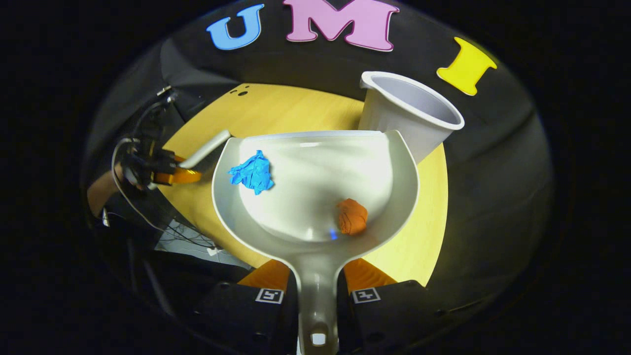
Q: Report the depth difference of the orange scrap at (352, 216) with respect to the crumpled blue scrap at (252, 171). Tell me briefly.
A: Looks like -2.3cm.
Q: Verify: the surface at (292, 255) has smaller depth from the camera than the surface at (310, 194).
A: Yes.
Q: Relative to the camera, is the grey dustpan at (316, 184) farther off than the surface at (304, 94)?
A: No.
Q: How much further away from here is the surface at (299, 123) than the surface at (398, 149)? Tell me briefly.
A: Roughly 13.1cm.
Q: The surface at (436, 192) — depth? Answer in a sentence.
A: Its depth is about 22.0cm.
